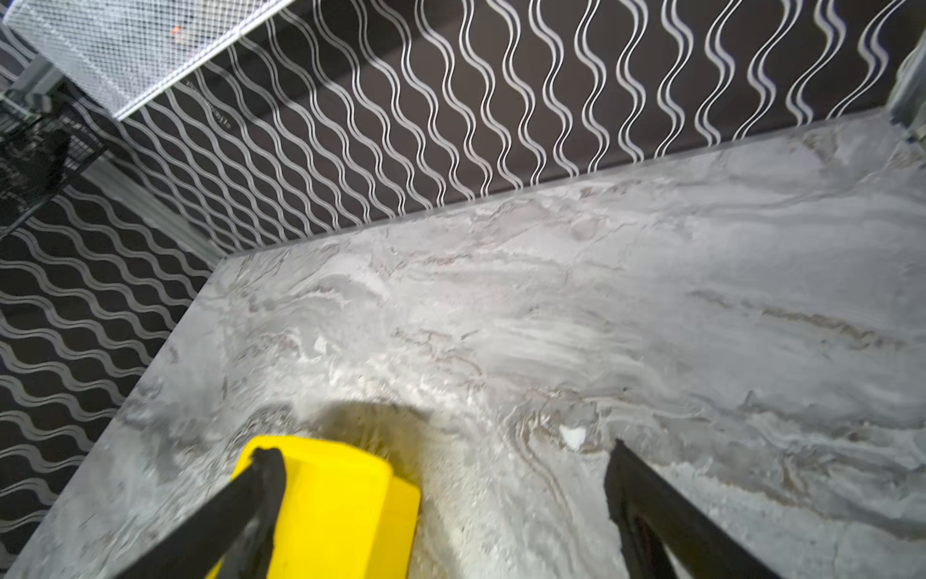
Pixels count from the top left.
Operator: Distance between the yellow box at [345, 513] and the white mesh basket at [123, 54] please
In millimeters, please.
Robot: ~500mm
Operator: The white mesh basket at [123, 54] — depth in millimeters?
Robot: ~339mm
